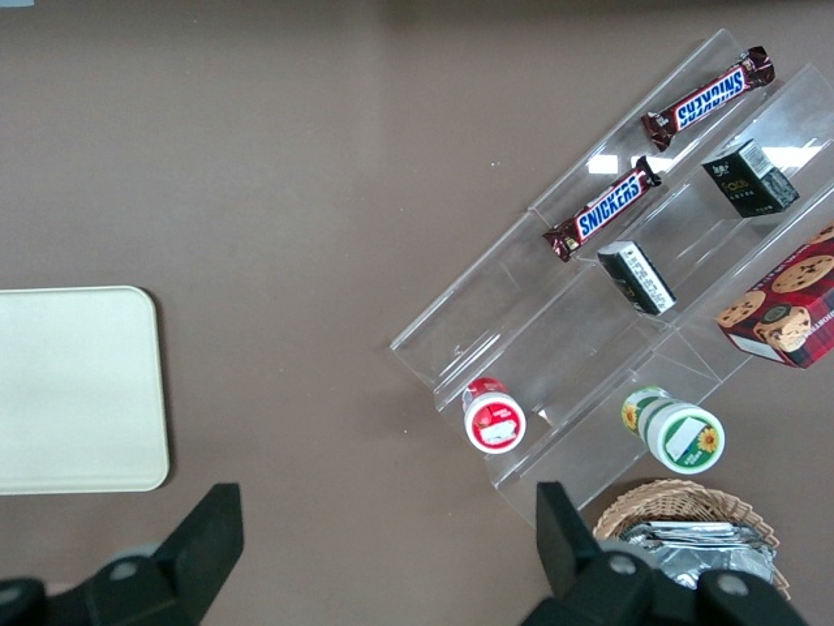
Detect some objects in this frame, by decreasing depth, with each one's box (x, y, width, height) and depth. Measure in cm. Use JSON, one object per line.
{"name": "wicker basket", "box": [593, 480, 197, 120], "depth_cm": 62.4}
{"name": "clear plastic organizer", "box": [392, 31, 442, 491], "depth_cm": 61.6}
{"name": "brown candy bar", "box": [543, 156, 118, 105], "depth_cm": 52.9}
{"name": "small black box", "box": [598, 241, 78, 75], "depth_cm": 45.2}
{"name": "white jar red label", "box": [463, 378, 63, 76], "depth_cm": 42.8}
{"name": "white jar green lid", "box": [622, 387, 104, 88], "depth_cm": 38.1}

